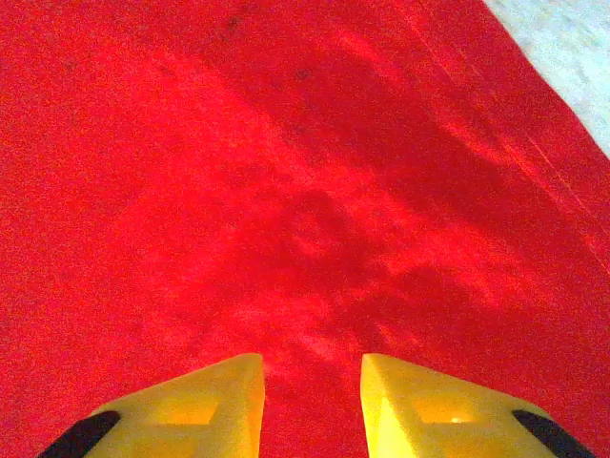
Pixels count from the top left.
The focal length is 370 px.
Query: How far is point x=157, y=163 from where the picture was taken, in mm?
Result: approx. 173 mm
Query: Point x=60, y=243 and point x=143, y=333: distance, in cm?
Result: approx. 6.9 cm
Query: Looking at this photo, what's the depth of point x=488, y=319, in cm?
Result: approx. 14.0 cm
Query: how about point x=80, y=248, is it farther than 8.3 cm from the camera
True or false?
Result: true
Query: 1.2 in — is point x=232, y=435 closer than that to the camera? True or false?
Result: false
